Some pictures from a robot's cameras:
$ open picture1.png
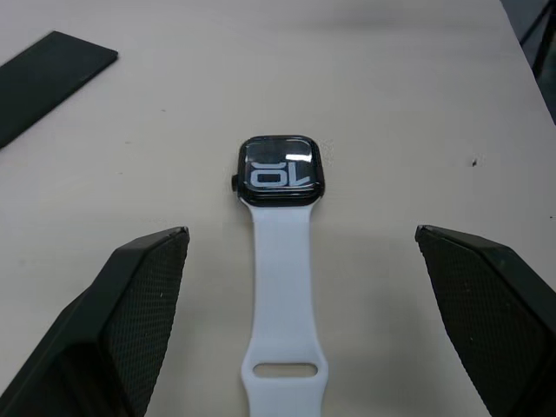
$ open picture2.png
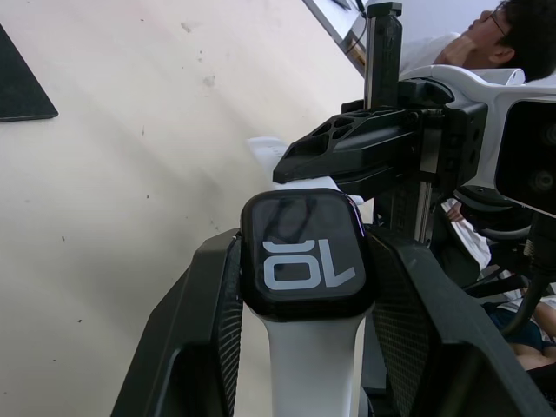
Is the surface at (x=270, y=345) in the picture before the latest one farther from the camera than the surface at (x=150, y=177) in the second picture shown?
no
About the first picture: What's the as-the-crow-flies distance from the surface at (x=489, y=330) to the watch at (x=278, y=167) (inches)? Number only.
3.7
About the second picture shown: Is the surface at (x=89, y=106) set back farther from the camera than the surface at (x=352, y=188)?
yes
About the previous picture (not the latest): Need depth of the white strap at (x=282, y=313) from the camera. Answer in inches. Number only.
4.7
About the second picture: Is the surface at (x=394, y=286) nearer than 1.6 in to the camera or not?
no
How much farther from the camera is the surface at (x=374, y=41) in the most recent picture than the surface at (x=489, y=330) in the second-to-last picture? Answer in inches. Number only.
2.9
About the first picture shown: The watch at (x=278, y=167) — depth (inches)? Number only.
5.6
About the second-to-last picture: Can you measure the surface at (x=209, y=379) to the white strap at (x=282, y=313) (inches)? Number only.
1.2
